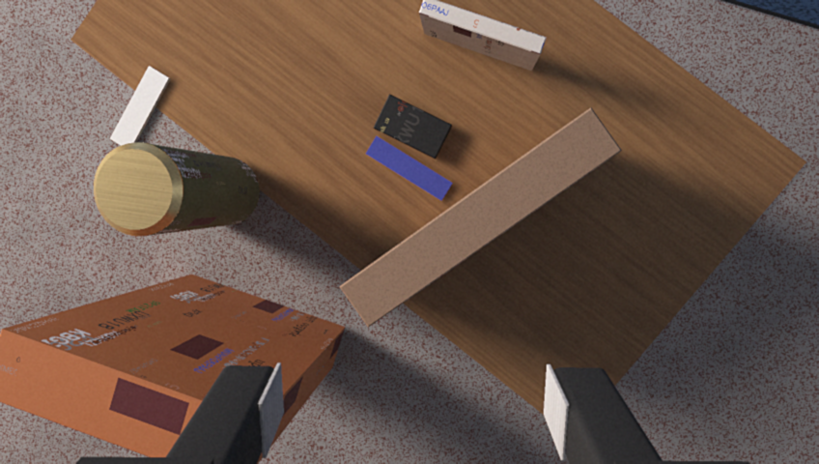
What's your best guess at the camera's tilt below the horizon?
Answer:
84°
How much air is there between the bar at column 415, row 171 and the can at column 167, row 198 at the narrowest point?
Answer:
3.4 inches
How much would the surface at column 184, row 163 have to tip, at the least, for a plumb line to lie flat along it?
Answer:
0°
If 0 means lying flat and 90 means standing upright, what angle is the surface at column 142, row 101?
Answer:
0°
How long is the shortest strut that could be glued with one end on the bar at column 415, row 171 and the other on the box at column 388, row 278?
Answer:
0.3 inches
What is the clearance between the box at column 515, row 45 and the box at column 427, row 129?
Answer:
2.0 inches
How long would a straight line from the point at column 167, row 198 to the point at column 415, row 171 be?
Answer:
7.2 inches
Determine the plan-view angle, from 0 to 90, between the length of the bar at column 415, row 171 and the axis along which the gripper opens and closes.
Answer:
31°
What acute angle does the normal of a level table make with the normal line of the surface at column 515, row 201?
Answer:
0°
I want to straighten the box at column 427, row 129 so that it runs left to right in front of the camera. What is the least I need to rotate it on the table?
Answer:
26°
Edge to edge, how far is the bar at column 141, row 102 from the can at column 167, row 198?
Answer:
2.2 inches
